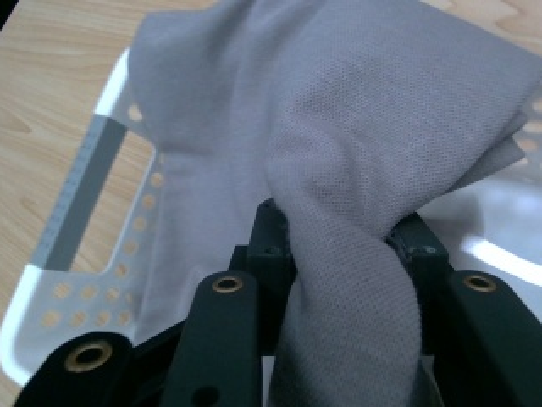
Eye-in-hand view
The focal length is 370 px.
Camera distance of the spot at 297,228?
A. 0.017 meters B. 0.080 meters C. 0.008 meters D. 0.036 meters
B
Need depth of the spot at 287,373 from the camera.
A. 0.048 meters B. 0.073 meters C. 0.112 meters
B
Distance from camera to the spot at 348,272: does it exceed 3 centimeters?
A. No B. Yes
B
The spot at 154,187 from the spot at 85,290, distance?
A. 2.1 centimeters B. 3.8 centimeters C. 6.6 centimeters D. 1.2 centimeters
C
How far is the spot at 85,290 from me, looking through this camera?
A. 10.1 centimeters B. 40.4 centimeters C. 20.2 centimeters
C
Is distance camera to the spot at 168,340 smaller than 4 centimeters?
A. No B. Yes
A
